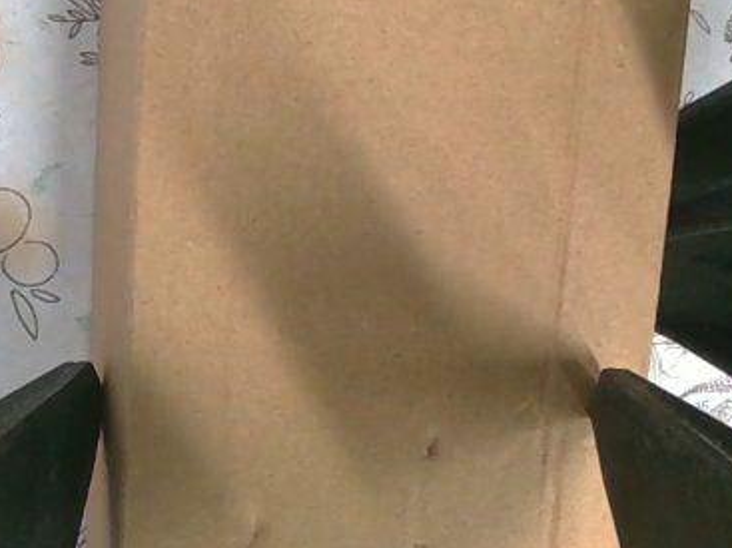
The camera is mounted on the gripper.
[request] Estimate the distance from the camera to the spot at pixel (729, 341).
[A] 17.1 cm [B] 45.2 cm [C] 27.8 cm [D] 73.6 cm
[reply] [A] 17.1 cm
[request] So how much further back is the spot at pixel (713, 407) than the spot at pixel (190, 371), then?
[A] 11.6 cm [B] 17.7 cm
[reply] [A] 11.6 cm
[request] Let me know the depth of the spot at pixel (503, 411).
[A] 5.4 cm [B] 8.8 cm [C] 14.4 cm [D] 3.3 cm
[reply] [C] 14.4 cm
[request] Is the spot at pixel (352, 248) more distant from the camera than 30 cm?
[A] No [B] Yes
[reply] [A] No
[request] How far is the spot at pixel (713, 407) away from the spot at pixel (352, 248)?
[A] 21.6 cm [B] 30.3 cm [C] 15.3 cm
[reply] [C] 15.3 cm
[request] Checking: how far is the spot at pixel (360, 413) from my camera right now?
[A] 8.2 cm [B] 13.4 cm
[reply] [B] 13.4 cm
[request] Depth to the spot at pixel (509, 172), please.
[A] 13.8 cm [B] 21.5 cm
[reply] [A] 13.8 cm
